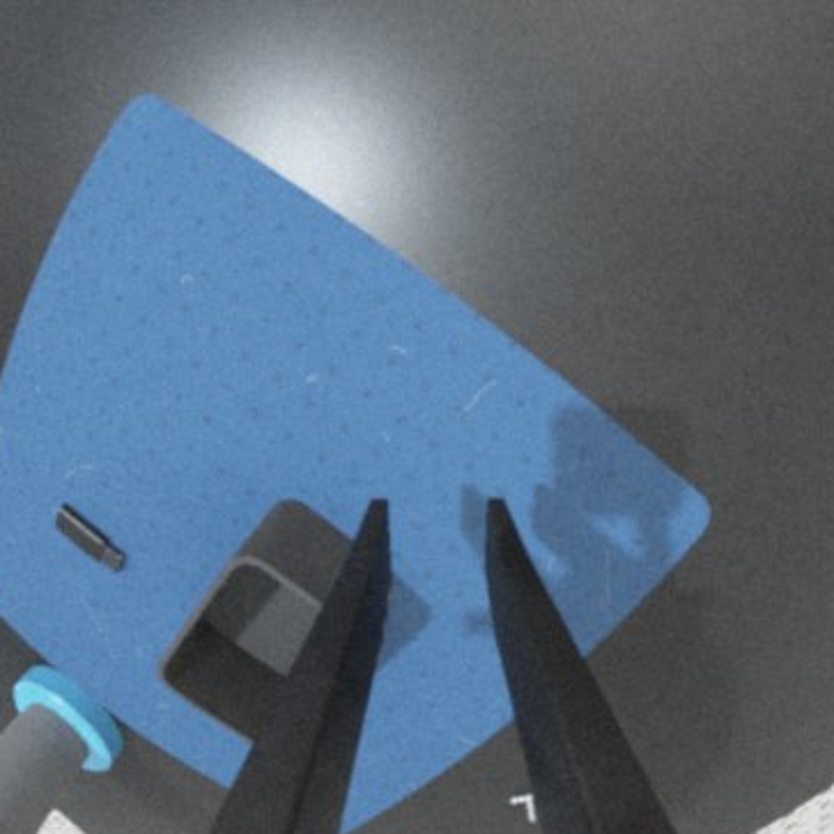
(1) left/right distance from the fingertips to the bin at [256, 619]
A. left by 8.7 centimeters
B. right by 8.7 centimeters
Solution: A
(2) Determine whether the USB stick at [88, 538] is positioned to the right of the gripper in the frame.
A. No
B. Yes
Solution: A
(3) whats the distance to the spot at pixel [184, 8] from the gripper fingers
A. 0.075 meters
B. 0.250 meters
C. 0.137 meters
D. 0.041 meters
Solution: B
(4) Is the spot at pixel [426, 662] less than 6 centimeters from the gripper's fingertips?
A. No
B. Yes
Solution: A
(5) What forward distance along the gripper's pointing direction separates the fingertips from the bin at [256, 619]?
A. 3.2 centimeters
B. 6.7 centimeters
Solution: B
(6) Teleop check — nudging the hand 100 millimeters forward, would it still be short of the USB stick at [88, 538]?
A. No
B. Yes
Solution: A
